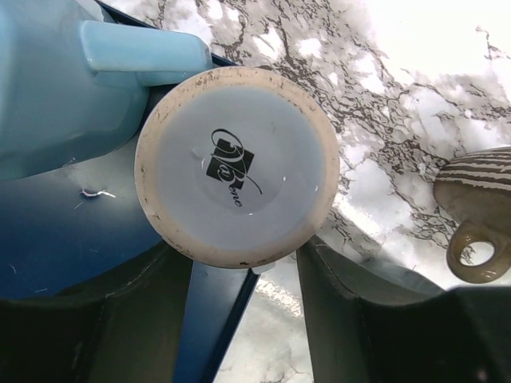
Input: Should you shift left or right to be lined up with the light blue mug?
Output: left
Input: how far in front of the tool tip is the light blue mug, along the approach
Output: 0.2 in
